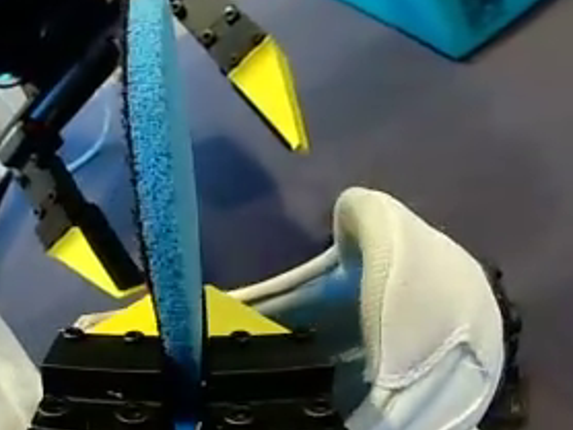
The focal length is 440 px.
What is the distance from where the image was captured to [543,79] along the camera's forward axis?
24.9 cm

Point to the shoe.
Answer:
(417, 334)

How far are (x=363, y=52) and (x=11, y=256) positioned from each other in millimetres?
486

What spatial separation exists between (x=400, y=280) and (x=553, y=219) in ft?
0.484

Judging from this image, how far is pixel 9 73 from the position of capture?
0.534 ft

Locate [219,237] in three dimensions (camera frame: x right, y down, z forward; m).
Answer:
(-0.049, 0.017, 0.318)

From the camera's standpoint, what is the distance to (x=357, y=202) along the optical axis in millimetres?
108

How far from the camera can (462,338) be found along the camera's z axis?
0.102m

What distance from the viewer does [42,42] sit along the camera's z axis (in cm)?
15.7

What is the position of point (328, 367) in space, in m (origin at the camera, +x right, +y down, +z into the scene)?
(0.010, 0.032, 0.087)

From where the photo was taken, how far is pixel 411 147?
281 mm

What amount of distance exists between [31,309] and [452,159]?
0.389m

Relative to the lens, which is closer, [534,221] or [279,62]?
[279,62]

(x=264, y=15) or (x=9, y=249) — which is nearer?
(x=9, y=249)

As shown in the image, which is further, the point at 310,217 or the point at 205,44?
the point at 310,217

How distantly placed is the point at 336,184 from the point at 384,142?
4.5cm

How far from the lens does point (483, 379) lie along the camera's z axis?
11.2 cm

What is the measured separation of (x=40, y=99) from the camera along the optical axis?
172 mm
